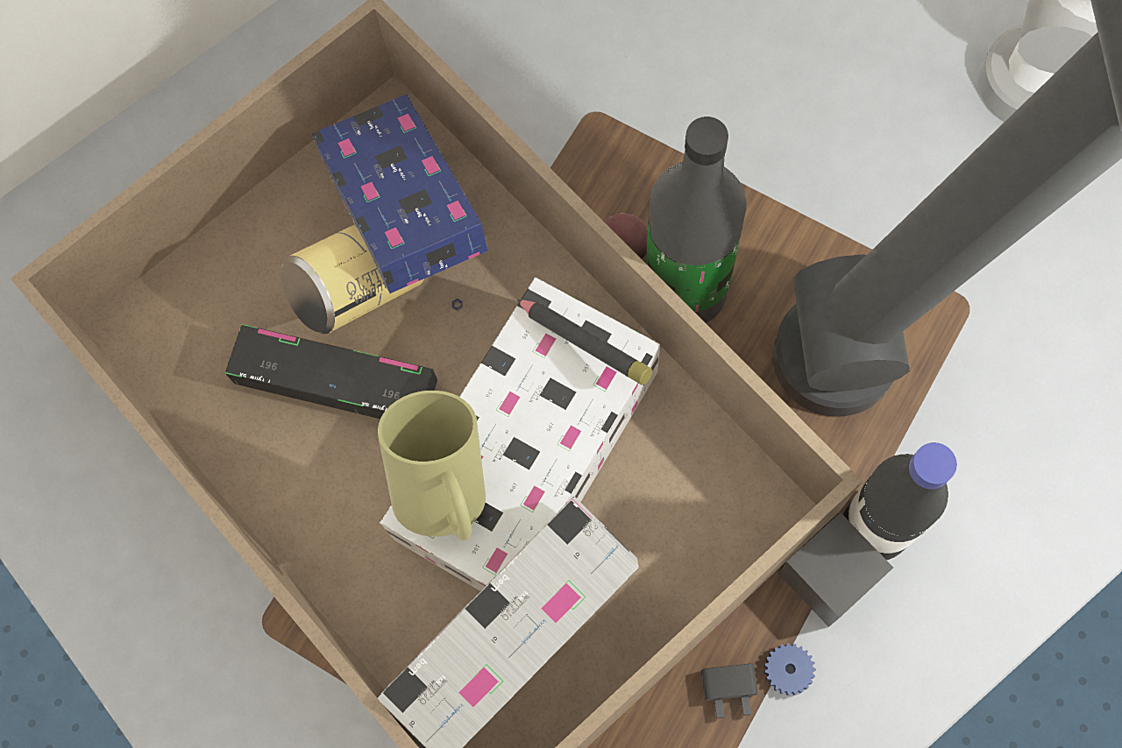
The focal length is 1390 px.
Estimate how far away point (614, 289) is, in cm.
123.6
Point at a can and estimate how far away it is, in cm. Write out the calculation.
Location: (335, 282)
Edge pixels: (328, 237), (367, 311)
Span in the image = √((367 - 328)² + (311 - 237)²) = 84 px
Physical span ≈ 7.2 cm
Depth = focal length · physical span / span in the image = 1390 · 7.2 / 84 = 119.1 cm
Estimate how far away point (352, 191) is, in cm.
119.0
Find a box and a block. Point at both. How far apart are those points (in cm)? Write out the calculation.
Box: pixel (400, 193), depth ≈ 118.4 cm
Block: pixel (834, 569), depth ≈ 112.2 cm
Offset in the image plane ≈ 47.7 cm
Depth offset = 118.4 - 112.2 = 6.2 cm
Distance = √(offset in the image plane² + depth offset²) = √(47.7² + 6.2²) = 48.1 cm
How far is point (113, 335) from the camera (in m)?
1.269
